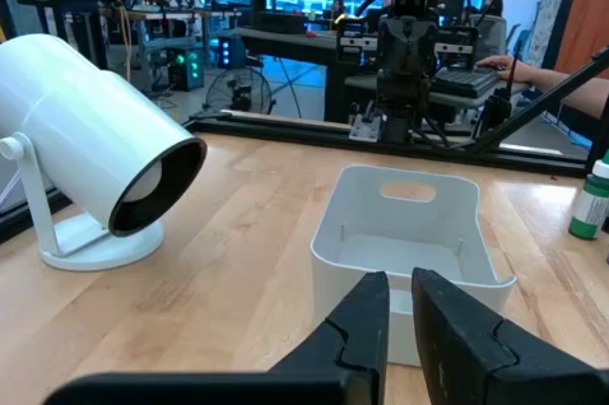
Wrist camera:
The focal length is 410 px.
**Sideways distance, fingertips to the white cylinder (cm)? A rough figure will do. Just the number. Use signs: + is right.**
-21

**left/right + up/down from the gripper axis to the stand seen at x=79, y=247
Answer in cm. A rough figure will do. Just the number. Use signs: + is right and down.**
[-26, 10]

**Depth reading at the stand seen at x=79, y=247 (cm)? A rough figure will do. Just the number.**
37

